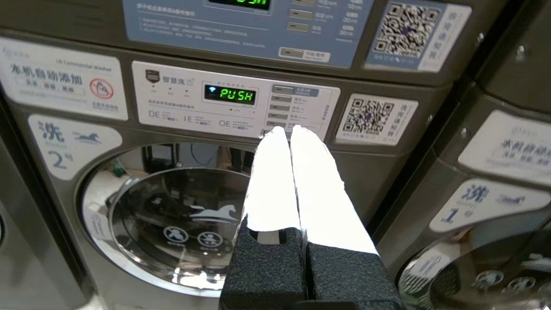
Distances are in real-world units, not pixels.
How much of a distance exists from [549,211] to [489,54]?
32.7 centimetres

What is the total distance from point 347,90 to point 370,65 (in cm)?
4.6

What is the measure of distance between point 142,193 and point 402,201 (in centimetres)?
51.0

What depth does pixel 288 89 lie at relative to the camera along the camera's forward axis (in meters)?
0.47

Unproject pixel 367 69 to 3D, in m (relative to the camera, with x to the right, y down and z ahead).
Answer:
(0.120, -0.113, 0.454)

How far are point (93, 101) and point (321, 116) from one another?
1.098 ft

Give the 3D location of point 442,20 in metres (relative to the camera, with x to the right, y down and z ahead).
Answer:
(0.200, -0.161, 0.412)

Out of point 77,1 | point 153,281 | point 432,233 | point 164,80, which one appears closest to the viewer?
point 77,1

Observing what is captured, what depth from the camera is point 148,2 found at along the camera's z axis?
384mm

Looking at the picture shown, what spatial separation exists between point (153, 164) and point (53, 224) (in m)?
0.43

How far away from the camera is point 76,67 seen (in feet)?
1.47

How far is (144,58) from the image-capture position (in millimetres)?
436

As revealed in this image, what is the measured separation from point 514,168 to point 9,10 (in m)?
0.75

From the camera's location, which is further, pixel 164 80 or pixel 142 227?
pixel 142 227

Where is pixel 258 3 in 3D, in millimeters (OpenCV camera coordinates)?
(-19, -172, 386)

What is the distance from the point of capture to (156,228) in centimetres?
73.4

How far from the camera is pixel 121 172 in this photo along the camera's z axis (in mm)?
602

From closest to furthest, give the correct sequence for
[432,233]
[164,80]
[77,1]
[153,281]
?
1. [77,1]
2. [164,80]
3. [432,233]
4. [153,281]

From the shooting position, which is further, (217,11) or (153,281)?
(153,281)

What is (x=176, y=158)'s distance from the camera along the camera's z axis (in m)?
0.57

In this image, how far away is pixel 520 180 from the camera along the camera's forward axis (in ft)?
1.87

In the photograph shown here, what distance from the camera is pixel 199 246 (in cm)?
77.5

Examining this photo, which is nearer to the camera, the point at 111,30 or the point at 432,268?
the point at 111,30
